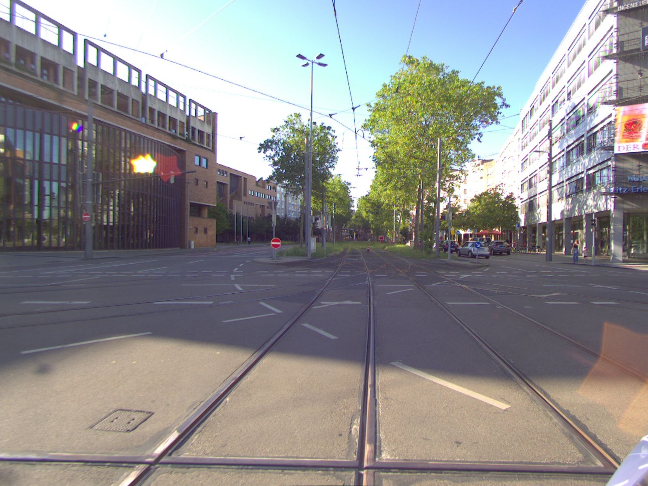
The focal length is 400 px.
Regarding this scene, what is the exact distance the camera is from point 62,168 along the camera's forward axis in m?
35.3

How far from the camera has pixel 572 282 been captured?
14.5m

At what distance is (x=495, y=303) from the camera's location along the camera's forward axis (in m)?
9.45

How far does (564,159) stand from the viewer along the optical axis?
42844 millimetres

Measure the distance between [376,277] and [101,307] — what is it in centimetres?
967

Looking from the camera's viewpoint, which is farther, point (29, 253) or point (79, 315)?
point (29, 253)

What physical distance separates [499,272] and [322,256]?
47.1ft

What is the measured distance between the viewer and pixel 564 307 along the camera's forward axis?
8922 mm

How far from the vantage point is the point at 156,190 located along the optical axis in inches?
1769

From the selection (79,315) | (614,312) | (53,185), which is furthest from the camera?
(53,185)

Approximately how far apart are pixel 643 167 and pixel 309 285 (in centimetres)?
2901

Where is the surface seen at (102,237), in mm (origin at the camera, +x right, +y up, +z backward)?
(-20744, 545, -38114)

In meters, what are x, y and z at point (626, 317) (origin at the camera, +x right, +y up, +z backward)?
(5.94, -1.41, -7.79)

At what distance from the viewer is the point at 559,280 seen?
1501 cm

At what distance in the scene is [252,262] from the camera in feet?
74.3

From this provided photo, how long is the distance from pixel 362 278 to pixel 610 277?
10.1 metres

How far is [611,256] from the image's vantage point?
31951 millimetres

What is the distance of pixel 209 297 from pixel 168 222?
135 feet

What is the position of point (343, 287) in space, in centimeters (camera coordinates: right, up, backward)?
(59, -128, -1207)

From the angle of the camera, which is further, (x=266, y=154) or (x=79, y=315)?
(x=266, y=154)

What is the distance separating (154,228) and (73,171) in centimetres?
1026

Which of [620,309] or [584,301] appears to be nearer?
[620,309]

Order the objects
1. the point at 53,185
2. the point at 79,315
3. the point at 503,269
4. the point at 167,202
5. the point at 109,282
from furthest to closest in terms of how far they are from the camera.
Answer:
the point at 167,202, the point at 53,185, the point at 503,269, the point at 109,282, the point at 79,315
